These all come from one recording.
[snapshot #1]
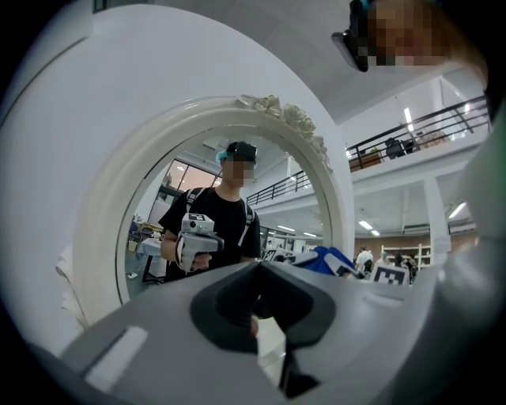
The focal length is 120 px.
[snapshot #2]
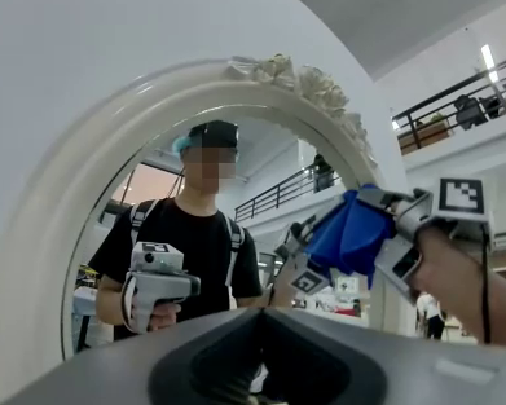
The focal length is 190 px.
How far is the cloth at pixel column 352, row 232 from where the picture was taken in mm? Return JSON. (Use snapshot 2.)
{"answer_mm": 259}

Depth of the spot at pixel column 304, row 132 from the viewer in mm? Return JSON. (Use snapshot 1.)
{"answer_mm": 259}

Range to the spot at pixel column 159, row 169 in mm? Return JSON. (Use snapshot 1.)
{"answer_mm": 148}

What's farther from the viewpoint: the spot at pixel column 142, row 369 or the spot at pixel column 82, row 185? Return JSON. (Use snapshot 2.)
{"answer": "spot at pixel column 82, row 185"}

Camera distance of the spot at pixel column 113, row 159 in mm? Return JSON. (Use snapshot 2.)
{"answer_mm": 135}

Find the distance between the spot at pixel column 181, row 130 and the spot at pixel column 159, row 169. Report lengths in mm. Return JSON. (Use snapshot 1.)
{"answer_mm": 66}

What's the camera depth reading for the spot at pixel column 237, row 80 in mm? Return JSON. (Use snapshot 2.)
{"answer_mm": 208}

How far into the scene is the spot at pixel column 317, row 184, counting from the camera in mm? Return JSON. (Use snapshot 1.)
{"answer_mm": 324}

